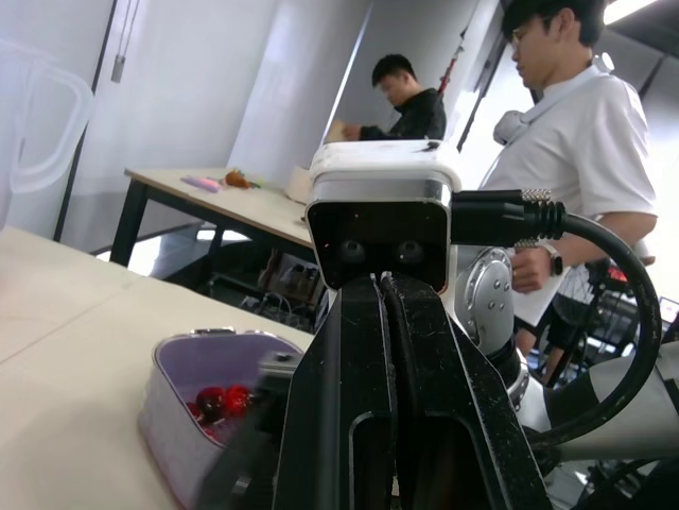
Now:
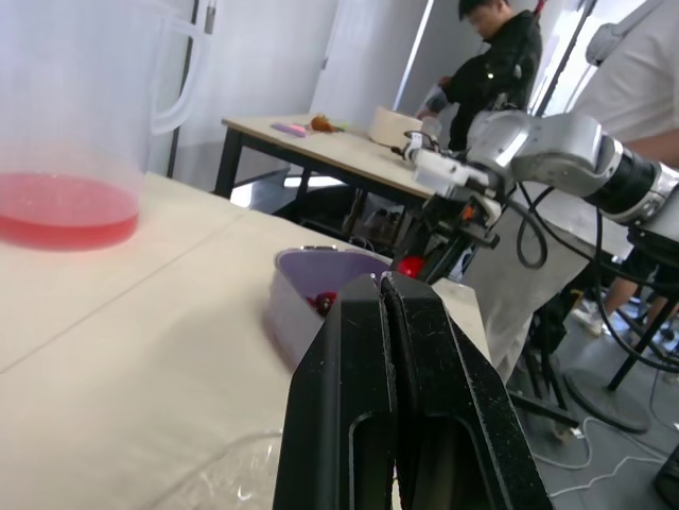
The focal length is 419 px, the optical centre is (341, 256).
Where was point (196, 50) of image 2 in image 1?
[78, 102]
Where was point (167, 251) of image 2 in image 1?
[23, 333]
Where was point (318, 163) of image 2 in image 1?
[230, 220]
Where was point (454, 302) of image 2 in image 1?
hidden
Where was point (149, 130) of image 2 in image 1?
[8, 187]
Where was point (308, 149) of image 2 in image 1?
[219, 205]
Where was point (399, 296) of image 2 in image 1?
on the gripper
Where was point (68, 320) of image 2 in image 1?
out of view
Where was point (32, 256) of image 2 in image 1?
out of view
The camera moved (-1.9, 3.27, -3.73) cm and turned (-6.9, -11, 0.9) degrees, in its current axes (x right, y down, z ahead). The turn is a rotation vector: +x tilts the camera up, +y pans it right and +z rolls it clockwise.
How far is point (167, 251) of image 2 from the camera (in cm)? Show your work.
In image 1: (23, 333)
Lens distortion: small
Corrected for the turn = (23, 333) rotated by (6.9, 11, -0.9) degrees = (139, 280)
Parallax in y = 280 - 251 = 29 px
Pixels from centre = 280 - 256 = 24 px
Depth = (focal length * move down - pixels from centre * move ahead) / parallax = (419 * 3.27 - 24 * (-3.73)) / 29 = (1370.13 - (-89.52)) / 29 = 1459.65 / 29 = 50.3 cm
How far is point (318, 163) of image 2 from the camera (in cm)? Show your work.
In image 1: (230, 220)
Lens distortion: small
Corrected for the turn = (230, 220) rotated by (6.9, 11, -0.9) degrees = (311, 171)
Parallax in y = 171 - 163 = 8 px, too small to triangulate
Estimated depth: about 117.1 cm
